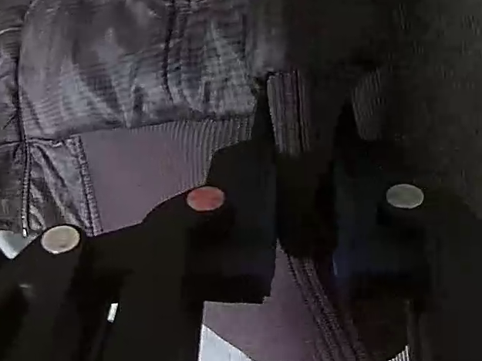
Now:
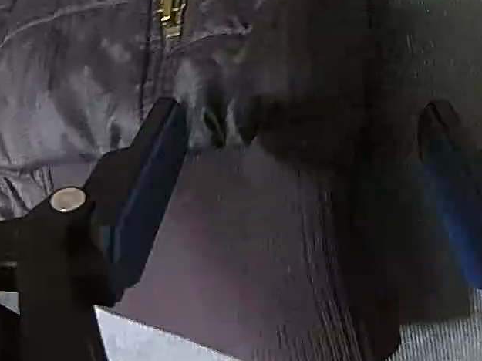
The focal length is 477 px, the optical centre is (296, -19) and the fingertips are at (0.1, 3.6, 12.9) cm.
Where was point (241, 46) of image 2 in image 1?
out of view
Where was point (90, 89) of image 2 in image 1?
[114, 51]
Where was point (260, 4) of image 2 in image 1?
out of view
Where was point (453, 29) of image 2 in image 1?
out of view
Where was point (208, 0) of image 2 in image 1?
out of view
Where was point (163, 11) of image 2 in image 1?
out of view
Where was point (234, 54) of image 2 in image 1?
[261, 6]
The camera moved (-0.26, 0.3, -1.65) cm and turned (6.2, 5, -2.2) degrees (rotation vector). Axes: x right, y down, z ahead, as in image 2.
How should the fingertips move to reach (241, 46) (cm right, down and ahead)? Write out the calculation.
Same point in image 1: out of view, so can't triangulate
Estimated depth ≈ 13.8 cm
Right of the camera = (x − centre x) × depth / focal length = (241 − 296) × 13.8 / 477 = -1.6 cm
Down from the camera = (y − centre y) × depth / focal length = (46 − (-19)) × 13.8 / 477 = 1.9 cm
From the fingertips = (right, down, depth) − fingertips = (-1.6, 1.9, 13.8) − (0.1, 3.6, 12.9) = (-1.7, -1.7, 0.9) cm
If I closed now, would that point be between the fingertips? maybe
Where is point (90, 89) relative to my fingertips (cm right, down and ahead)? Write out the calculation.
Same point in image 1: (114, 51)
Lens distortion: too large to triangulate
Estimated depth ≈ 17.5 cm
Right of the camera ≈ -8.3 cm
Down from the camera ≈ 4.3 cm
From the fingertips = (right, down, depth) − fingertips = (-8.3, 4.3, 17.5) − (0.1, 3.6, 12.9) = (-8.4, 0.7, 4.6) cm
If I closed now, would that point be between the fingertips? no
